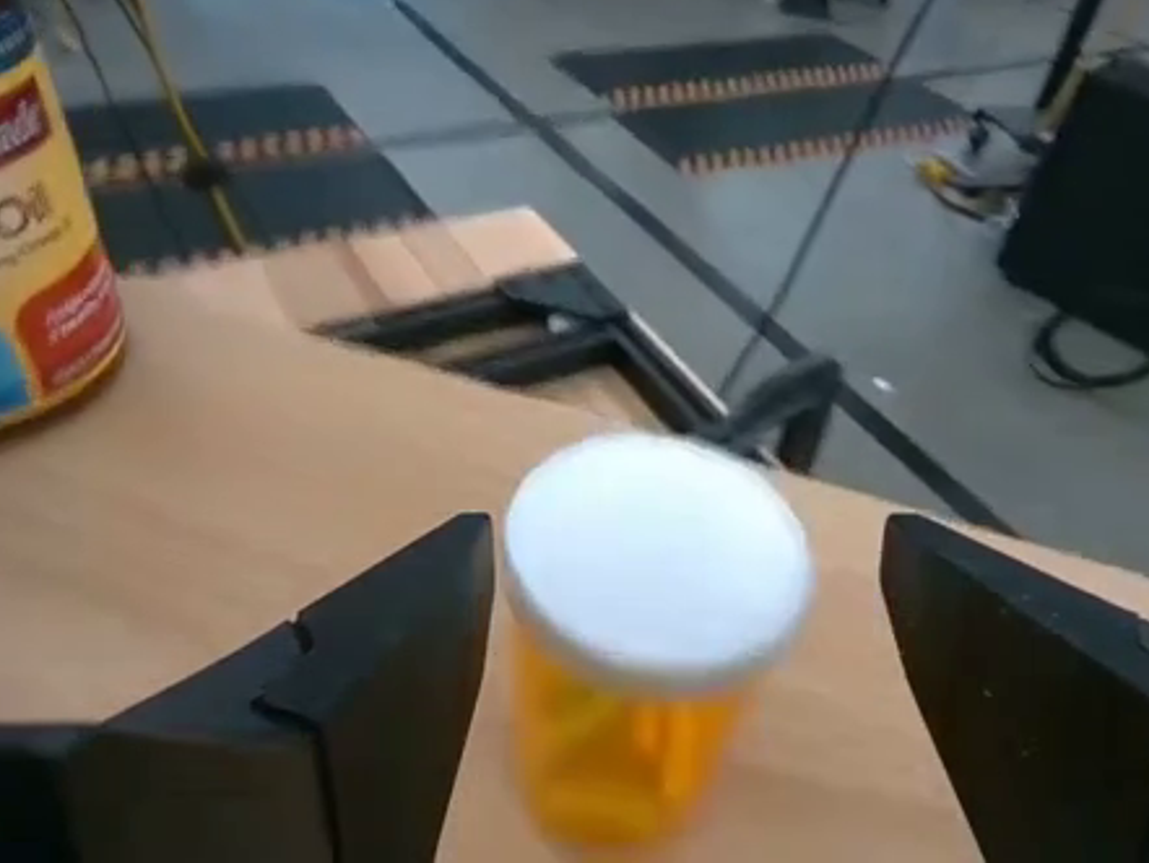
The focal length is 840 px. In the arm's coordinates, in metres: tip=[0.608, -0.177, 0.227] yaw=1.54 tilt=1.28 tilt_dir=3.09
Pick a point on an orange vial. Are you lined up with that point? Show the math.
Orange vial: at (645, 630)
Spot straight below the gripper: (690, 579)
Error right in the picture ≈ -0.006 m
Error up in the picture ≈ -0.008 m
Picture right, in the arm's axes = (cos(yaw), sin(yaw)) = (cos(1.54), sin(1.54)) = (0.031, 1.000)
Picture up, in the arm's axes = (-sin(yaw), cos(yaw)) = (-1.000, 0.031)
Move = error right × picture right + error up × picture up = -0.006 × (0.031, 1.000) + (-0.008) × (-1.000, 0.031) = (0.008, -0.006) m
Target = tip + move = (0.608, -0.177) + (0.008, -0.006) = (0.616, -0.183) m
Length of the move = √(0.008² + (-0.006)²) = 0.010 m
Lined up (within 0.02 m)? 0.010 < 0.02, so yes
